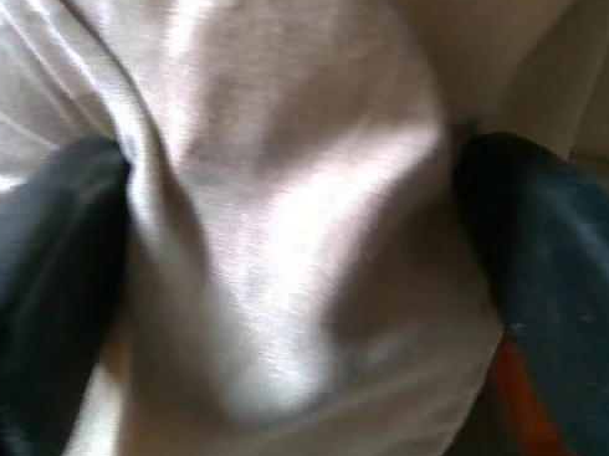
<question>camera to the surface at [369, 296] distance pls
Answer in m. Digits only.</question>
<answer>0.074</answer>
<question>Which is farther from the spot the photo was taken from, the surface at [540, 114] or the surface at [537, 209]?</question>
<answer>surface at [540, 114]</answer>
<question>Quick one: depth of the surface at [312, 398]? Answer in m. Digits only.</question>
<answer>0.076</answer>
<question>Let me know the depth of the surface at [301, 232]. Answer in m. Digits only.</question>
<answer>0.071</answer>
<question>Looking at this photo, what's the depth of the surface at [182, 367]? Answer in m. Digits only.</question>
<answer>0.081</answer>
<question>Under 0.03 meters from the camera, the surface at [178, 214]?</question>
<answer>no</answer>
